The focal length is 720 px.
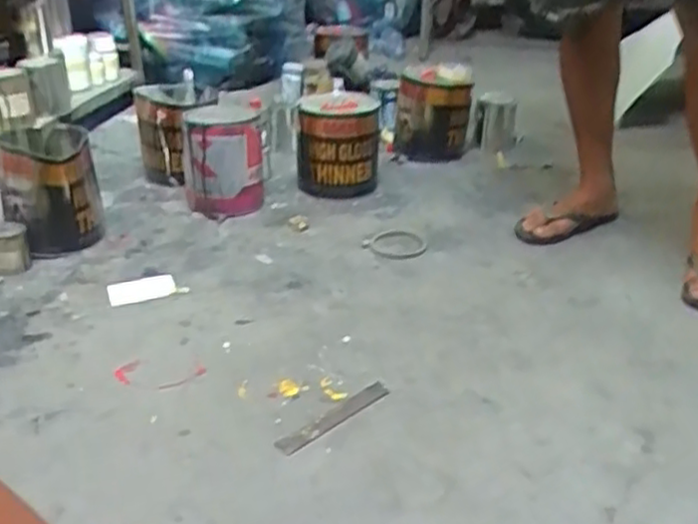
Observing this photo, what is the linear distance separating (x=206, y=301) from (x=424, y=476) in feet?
1.765

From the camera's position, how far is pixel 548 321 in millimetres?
1078

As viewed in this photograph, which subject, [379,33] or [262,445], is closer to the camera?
[262,445]

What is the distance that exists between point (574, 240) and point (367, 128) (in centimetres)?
48.1

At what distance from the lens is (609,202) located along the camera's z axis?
4.682ft

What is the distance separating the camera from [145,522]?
78.4 cm

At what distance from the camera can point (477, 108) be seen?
1.776 metres

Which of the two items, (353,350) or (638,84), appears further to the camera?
(638,84)

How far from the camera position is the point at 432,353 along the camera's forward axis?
1.007 meters

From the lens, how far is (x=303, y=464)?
0.855 m

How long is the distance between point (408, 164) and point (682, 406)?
93.1 centimetres

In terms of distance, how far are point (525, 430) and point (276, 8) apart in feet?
5.110

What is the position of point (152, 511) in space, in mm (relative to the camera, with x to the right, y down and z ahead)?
(-216, 275, 797)

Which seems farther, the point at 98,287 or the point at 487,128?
the point at 487,128

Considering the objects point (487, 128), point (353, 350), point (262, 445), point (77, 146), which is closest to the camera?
point (262, 445)

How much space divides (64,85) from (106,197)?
1.953ft

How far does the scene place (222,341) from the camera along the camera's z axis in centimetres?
108.4

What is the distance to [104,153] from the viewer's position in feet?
6.419

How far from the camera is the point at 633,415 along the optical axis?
921 millimetres

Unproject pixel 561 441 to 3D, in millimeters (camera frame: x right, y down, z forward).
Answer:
(253, 215, 864)

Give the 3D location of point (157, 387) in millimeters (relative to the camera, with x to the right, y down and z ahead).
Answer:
(-264, 172, 998)

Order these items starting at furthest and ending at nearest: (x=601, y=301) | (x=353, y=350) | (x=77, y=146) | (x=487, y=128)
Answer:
(x=487, y=128)
(x=77, y=146)
(x=601, y=301)
(x=353, y=350)

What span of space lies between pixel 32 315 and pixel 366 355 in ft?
1.804
